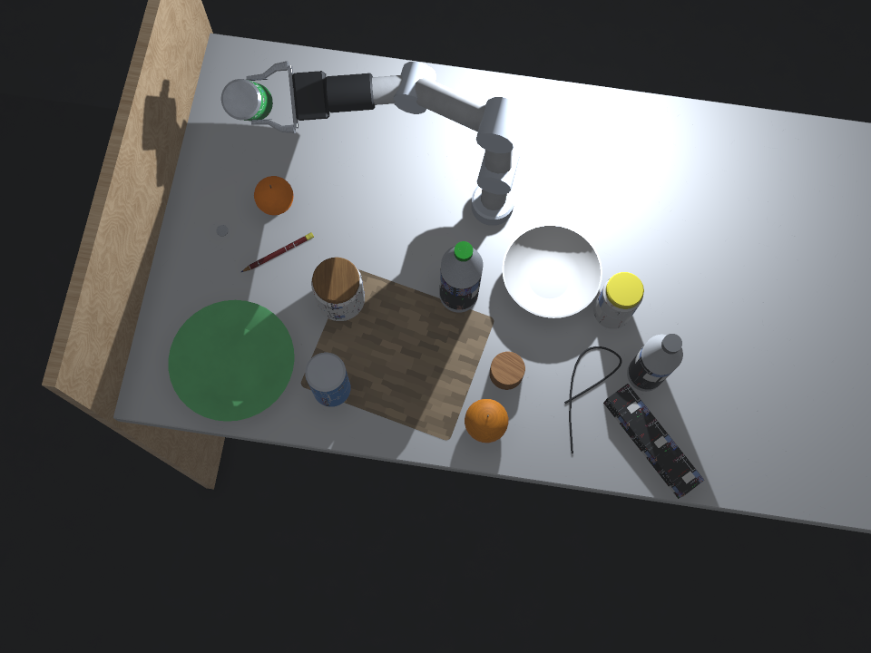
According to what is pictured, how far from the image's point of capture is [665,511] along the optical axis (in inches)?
96.89

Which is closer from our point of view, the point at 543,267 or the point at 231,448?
the point at 543,267

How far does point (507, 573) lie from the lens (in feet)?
7.906

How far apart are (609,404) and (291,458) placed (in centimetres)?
109.5

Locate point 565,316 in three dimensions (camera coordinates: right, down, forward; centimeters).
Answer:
(22.6, -1.8, 166.6)

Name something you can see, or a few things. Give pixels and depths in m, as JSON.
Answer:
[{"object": "bottle", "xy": [460, 277], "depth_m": 1.567}]

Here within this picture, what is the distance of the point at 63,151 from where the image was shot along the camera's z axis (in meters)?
2.739

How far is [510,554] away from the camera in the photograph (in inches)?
95.42

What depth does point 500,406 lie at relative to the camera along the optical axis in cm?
161.2

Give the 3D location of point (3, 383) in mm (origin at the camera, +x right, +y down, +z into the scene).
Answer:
(-1141, 150, 2537)

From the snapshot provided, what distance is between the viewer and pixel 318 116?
162.5 cm

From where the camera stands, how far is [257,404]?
165.1cm

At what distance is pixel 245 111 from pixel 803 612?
1.818 meters

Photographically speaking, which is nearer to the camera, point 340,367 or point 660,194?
point 340,367

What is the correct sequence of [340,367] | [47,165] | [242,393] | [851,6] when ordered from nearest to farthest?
[340,367] < [242,393] < [47,165] < [851,6]

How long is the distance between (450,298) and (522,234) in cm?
18.0

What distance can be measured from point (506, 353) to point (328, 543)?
0.996 meters

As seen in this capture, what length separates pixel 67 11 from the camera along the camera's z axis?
9.434 feet
